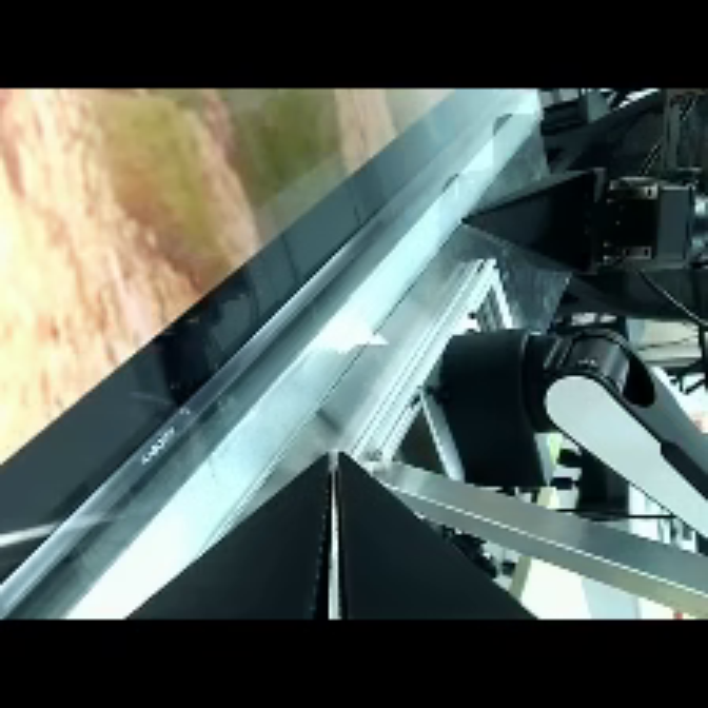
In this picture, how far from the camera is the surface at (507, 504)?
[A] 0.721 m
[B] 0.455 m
B
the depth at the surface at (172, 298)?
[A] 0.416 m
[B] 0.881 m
A
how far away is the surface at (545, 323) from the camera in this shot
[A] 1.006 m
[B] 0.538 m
A
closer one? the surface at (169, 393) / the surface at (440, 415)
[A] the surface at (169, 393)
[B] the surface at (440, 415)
A
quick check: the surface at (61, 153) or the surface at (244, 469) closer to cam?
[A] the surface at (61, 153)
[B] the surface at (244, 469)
A
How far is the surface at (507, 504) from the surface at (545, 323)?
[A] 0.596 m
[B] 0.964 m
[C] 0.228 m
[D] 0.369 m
A
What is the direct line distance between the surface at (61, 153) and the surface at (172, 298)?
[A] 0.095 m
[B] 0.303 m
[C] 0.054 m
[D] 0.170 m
A
